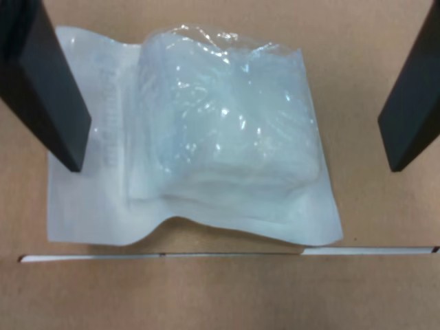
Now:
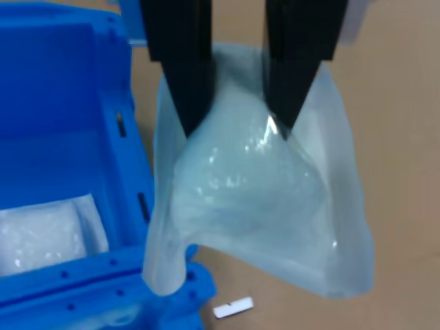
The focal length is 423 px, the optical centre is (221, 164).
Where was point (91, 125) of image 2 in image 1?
out of view
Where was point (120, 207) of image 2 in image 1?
out of view
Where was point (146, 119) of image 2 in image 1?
out of view
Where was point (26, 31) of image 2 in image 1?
out of view
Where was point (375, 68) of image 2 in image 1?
out of view
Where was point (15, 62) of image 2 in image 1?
out of view
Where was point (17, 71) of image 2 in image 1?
out of view
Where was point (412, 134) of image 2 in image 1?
out of view
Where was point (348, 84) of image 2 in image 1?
out of view
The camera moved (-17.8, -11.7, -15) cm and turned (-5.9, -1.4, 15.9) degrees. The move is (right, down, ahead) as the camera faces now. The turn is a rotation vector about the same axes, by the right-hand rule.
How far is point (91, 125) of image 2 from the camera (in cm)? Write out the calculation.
Same point in image 1: out of view, so can't triangulate
Estimated depth ~ 32.4 cm
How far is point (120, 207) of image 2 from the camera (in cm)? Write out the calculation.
Same point in image 1: out of view, so can't triangulate
Estimated depth ~ 27.3 cm
